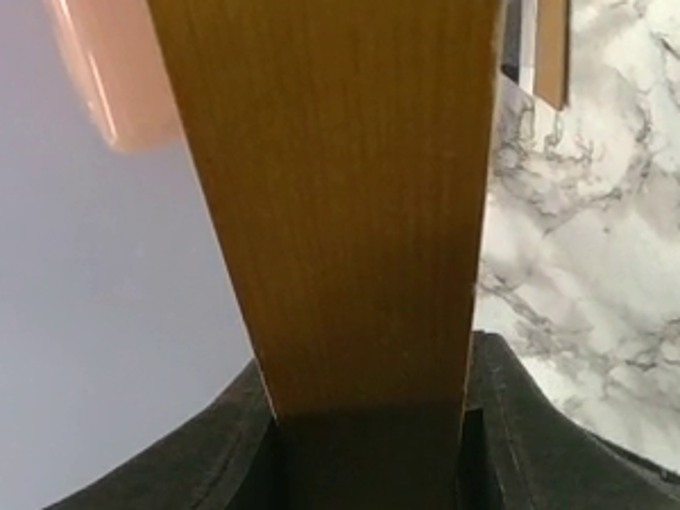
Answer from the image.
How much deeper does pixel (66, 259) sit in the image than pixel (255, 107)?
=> 821mm
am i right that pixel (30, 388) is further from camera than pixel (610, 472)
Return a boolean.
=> True
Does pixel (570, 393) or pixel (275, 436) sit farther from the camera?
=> Pixel (570, 393)
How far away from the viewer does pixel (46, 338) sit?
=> 888mm
